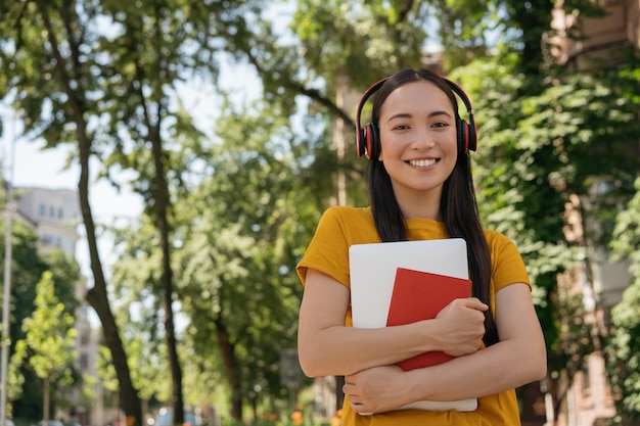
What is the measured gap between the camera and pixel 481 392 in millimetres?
2344

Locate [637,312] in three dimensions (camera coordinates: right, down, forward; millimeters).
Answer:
(5024, 1569, 15891)

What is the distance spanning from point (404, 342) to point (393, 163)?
0.56 m

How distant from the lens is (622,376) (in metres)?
16.5

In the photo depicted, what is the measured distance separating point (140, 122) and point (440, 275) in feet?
56.3

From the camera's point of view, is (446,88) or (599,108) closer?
(446,88)

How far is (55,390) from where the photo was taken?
55.5m

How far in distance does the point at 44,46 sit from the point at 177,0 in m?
2.52

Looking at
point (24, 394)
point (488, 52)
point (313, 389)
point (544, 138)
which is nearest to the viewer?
point (544, 138)

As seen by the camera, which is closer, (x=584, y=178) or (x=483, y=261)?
(x=483, y=261)

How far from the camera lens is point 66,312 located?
6175cm

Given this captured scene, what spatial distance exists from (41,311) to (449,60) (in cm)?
2686

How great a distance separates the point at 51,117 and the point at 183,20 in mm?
3155

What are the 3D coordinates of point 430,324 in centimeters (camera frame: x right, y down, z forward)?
(26, 26, 231)

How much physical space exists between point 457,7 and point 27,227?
47.3 meters

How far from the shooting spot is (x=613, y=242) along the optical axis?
16.0 metres

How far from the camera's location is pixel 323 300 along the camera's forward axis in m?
2.46

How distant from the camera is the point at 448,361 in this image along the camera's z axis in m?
2.35

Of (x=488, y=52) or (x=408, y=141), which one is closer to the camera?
(x=408, y=141)

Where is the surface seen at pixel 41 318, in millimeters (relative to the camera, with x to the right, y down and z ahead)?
(-12122, 4582, 43688)

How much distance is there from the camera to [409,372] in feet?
7.60

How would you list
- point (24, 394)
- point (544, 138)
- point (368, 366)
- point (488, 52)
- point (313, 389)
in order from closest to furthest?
point (368, 366), point (544, 138), point (488, 52), point (313, 389), point (24, 394)

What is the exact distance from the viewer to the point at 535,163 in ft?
53.8
